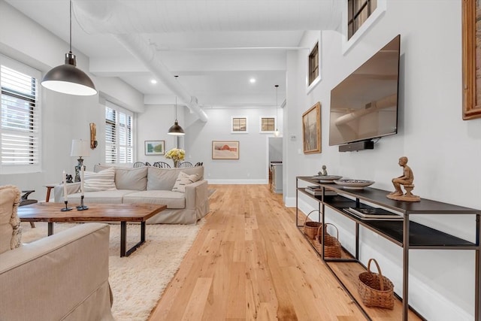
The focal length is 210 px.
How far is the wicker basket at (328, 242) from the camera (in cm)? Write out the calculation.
Endpoints: (327, 222), (327, 257)
True size ≈ 38.3 cm
Size in pixels = 257 - 222 = 35 px
Distance = focal length * true size / size in pixels = 210 * 38.3 / 35 = 229.8 cm
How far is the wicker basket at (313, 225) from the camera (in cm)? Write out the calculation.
Endpoints: (317, 209), (307, 237)
True size ≈ 38.0 cm
Size in pixels = sqrt((317 - 307)^2 + (237 - 209)^2) = 30 px
Distance = focal length * true size / size in pixels = 210 * 38.0 / 30 = 266.0 cm
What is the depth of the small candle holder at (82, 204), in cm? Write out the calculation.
Endpoints: (82, 195), (82, 210)
True size ≈ 17.1 cm
Size in pixels = 210 - 195 = 15 px
Distance = focal length * true size / size in pixels = 210 * 17.1 / 15 = 239.4 cm
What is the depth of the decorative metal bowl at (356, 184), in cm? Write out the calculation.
Endpoints: (333, 181), (374, 183)
True size ≈ 33.1 cm
Size in pixels = sqrt((374 - 333)^2 + (183 - 181)^2) = 41 px
Distance = focal length * true size / size in pixels = 210 * 33.1 / 41 = 169.5 cm
